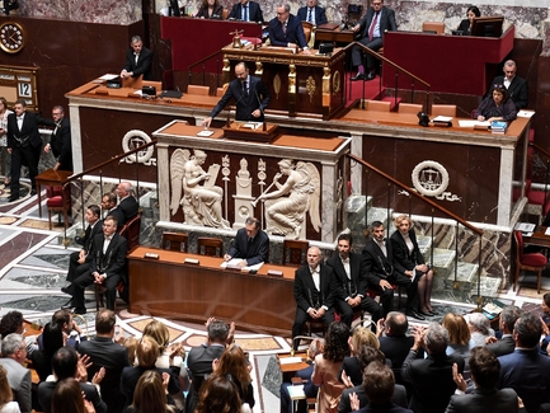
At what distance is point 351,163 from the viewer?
44.1 ft

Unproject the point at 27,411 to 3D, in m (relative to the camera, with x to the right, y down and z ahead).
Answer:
(-1.70, 1.40, 7.93)

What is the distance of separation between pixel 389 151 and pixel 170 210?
8.50 feet

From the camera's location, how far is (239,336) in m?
11.9

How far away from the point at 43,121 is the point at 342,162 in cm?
528

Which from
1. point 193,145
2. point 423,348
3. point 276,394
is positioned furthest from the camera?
point 193,145

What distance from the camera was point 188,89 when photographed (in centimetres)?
1460

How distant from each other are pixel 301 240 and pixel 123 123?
11.0ft

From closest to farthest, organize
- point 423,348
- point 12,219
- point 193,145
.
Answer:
point 423,348, point 193,145, point 12,219

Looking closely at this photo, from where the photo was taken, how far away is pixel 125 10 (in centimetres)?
1641

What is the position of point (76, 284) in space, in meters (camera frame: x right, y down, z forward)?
(-2.09, 0.82, 12.19)

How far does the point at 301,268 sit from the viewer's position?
11.3 metres

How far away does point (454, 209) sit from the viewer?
1333cm

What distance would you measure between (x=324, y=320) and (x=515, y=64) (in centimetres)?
492

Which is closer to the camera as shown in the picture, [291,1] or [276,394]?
[276,394]

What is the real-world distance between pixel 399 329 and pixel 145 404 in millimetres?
2295

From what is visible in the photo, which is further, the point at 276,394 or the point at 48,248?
the point at 48,248

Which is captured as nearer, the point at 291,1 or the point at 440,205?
the point at 440,205

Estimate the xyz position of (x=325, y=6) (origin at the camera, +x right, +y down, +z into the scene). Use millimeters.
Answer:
(725, -2845, 16564)

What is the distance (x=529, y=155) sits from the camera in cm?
1413

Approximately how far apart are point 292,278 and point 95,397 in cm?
413

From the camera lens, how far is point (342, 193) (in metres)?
12.7

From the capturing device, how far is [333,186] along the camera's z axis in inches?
485
